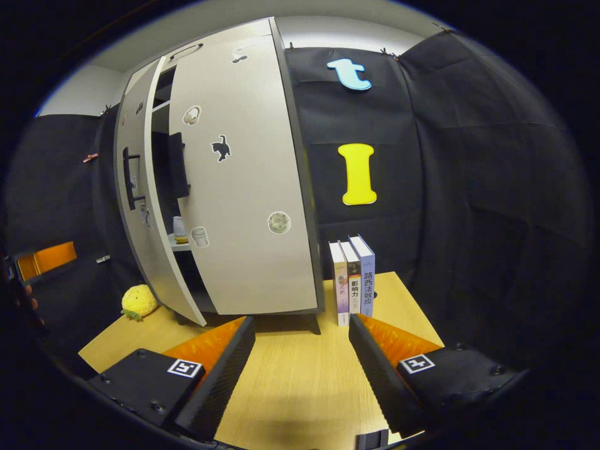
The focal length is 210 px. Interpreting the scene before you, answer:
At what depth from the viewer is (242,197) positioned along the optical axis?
0.355 m

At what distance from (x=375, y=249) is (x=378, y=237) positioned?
0.068 metres

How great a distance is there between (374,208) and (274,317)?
2.070ft

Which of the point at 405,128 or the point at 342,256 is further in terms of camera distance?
the point at 405,128

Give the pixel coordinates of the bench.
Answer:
(302, 381)

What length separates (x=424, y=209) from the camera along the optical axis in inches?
33.21

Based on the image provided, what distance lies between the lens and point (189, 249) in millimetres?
425

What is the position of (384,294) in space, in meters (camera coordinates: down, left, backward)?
(0.271, -0.297, -0.611)

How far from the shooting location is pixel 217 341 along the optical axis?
0.095 meters

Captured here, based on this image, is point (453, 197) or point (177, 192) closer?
point (177, 192)

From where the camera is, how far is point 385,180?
0.795m

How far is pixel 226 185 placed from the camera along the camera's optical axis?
348mm

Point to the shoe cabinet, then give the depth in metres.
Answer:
(284, 188), 0.355 metres

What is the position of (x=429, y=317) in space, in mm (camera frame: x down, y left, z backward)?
(564, -708, -797)

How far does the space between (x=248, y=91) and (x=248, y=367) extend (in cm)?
70.7

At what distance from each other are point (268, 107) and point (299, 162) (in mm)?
141

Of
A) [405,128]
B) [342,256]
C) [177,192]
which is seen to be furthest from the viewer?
[405,128]

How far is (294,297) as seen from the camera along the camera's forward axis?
1.378ft

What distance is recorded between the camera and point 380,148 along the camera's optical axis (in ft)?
2.498
